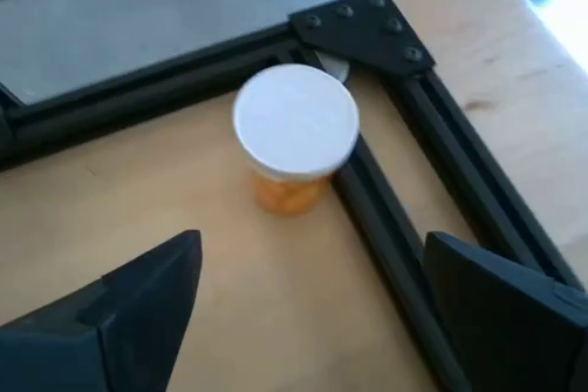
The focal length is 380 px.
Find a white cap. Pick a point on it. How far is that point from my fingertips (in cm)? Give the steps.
Where the fingertips would meet: at (318, 242), depth ≈ 10.9 cm
White cap: at (296, 122), depth ≈ 13.5 cm
Ahead = object depth − fingertip depth = 13.5 − 10.9 = 2.6 cm
Right of the fingertips ≈ -0.5 cm
Down from the fingertips ≈ -3.8 cm
Total distance = √(ahead² + right² + down²) = √(2.6² + (-0.5)² + (-3.8)²) = 4.6 cm
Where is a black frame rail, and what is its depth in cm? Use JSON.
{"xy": [1, 133], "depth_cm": 17.5}
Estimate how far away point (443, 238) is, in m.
0.10
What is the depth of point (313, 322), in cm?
17.2
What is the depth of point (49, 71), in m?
1.10
